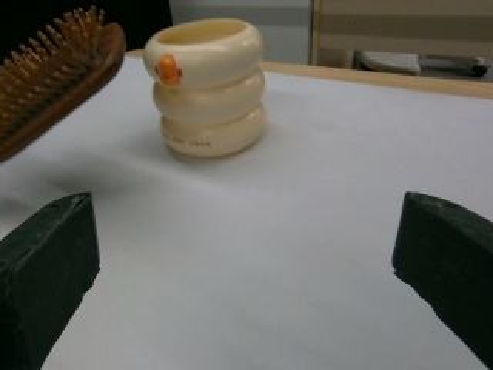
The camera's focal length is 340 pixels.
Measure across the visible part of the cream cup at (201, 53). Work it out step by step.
True size ~ 9.8 cm
Edge pixels: (143, 60), (263, 47)
Size in pixels = sqrt((263 - 143)**2 + (60 - 47)**2) = 121 px
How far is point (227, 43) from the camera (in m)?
0.25
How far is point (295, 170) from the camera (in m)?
0.28
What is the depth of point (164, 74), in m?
0.26
